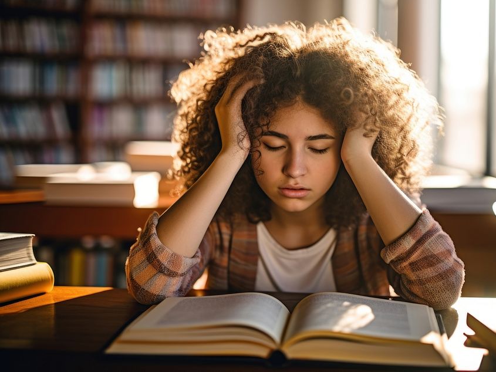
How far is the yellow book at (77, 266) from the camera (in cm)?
238.9
